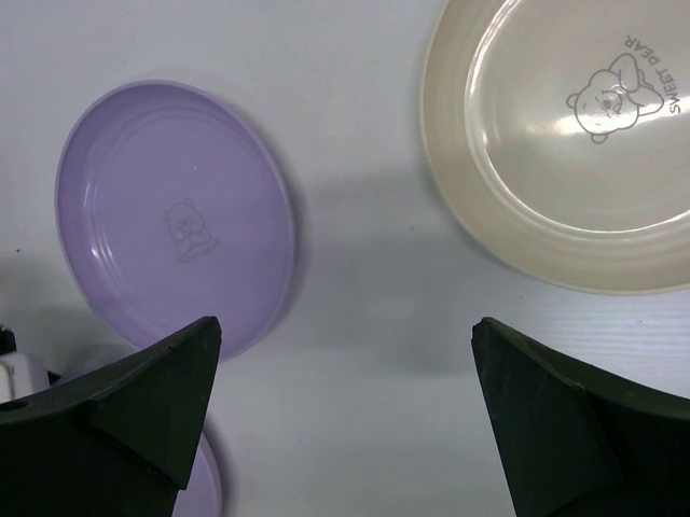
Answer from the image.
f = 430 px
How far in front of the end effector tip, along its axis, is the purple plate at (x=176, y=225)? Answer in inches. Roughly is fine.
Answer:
6
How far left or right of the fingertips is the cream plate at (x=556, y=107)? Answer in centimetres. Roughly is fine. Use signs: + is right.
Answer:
11
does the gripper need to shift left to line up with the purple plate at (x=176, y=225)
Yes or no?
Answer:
Yes.
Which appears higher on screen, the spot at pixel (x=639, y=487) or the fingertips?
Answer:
The fingertips.
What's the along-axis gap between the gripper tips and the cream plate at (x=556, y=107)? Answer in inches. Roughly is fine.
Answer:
5
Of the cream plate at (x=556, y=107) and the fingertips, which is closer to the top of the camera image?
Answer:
The cream plate at (x=556, y=107).
